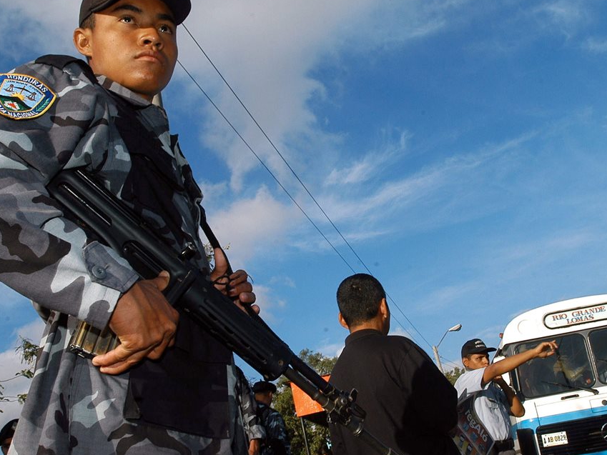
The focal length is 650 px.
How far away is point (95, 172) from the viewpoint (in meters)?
1.63

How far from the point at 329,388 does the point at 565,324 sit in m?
7.63

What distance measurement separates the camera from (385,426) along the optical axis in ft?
11.3

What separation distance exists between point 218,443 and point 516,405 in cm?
614

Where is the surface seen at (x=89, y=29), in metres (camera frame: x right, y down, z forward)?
(-0.63, -0.59, 1.97)

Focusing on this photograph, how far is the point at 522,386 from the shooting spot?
29.5 ft

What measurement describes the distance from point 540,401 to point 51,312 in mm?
8428

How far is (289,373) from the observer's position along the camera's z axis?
193 cm

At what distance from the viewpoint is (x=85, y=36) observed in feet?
6.61

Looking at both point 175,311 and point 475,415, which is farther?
point 475,415

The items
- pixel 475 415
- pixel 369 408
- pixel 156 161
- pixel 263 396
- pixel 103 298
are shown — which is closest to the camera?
pixel 103 298

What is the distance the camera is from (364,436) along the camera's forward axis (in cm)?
212

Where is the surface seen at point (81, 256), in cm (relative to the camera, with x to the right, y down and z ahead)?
(-46, 6, 138)

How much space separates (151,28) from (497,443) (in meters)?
5.41

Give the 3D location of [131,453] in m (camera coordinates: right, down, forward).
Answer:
(-0.36, 0.47, 1.36)

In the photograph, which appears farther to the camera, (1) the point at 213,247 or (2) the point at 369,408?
(2) the point at 369,408

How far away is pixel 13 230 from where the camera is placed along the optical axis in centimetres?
136

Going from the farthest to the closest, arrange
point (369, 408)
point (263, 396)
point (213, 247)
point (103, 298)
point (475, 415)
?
point (263, 396) > point (475, 415) > point (369, 408) > point (213, 247) > point (103, 298)

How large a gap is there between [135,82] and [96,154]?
14.9 inches

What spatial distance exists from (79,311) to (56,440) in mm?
262

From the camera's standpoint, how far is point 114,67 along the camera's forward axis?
6.21 feet

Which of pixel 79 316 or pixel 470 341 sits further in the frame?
pixel 470 341

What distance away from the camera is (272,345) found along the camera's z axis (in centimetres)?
187
